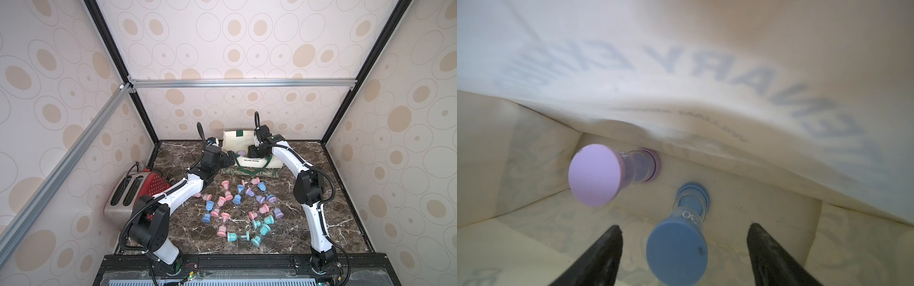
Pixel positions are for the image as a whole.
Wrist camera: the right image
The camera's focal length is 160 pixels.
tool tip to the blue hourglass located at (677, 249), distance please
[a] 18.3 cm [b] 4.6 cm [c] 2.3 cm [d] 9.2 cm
c
